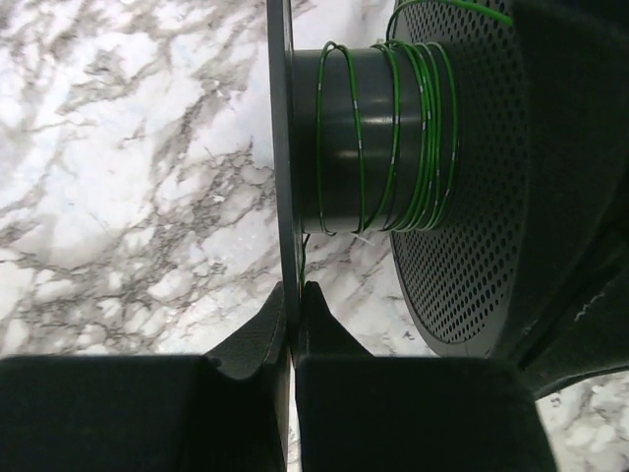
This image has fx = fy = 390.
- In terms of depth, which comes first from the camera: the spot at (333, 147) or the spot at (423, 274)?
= spot at (333, 147)
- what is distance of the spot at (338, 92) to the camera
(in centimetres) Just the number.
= 14.1
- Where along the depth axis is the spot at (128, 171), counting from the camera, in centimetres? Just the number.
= 32.2
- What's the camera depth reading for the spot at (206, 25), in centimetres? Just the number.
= 31.6
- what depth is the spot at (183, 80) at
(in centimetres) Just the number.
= 31.9
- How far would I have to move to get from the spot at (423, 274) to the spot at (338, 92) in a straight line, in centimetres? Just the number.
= 9.6
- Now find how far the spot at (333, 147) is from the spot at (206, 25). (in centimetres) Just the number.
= 24.7
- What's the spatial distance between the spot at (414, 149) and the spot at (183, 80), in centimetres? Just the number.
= 24.9
